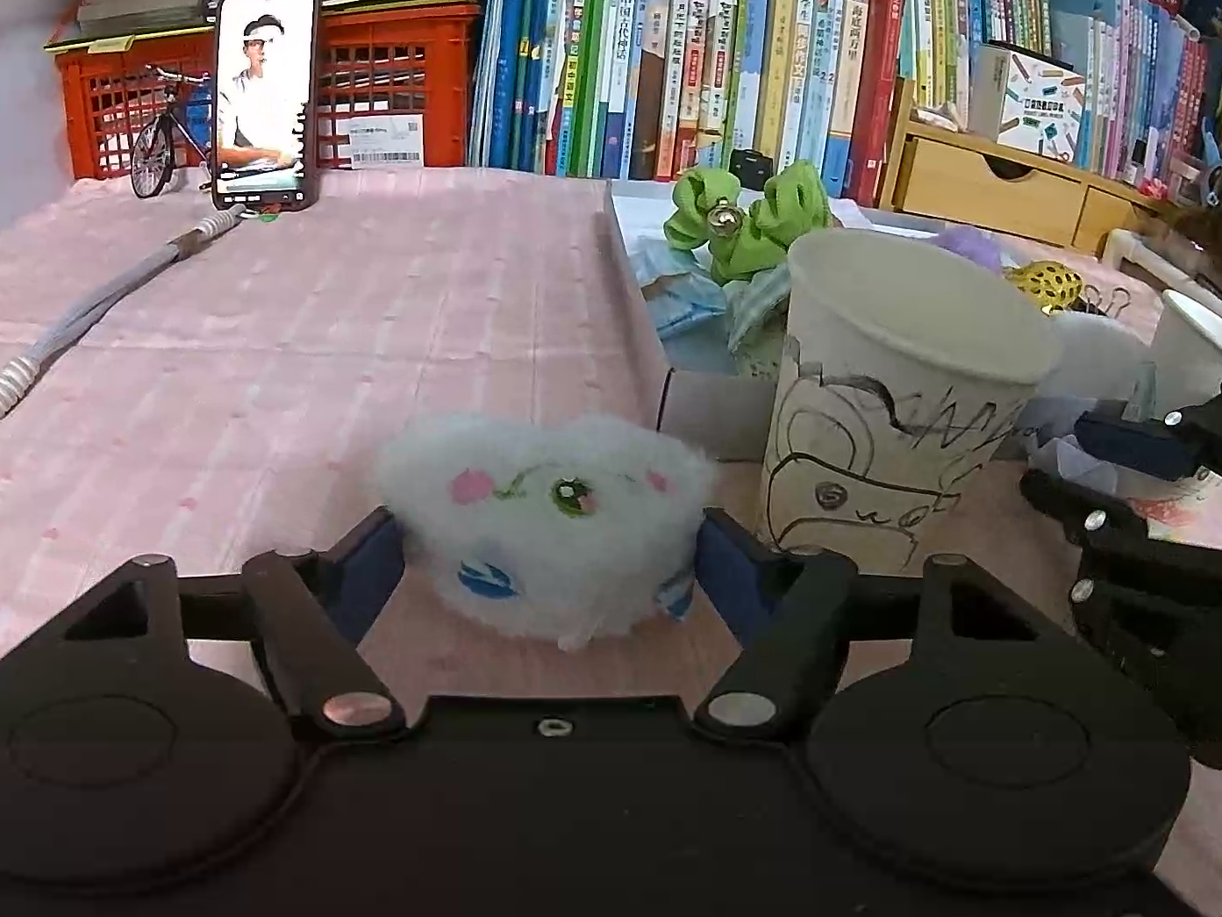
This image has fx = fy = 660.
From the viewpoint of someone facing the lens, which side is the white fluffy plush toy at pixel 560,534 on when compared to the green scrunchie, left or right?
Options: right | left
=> right
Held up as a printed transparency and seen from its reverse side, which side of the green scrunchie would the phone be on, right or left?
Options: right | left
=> right
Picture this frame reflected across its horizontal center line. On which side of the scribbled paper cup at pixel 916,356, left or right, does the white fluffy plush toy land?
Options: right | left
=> left
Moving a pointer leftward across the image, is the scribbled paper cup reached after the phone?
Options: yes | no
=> no
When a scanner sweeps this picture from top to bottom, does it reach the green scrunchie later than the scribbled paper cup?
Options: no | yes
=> no
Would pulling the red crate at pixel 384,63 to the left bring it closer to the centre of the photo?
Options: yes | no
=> no
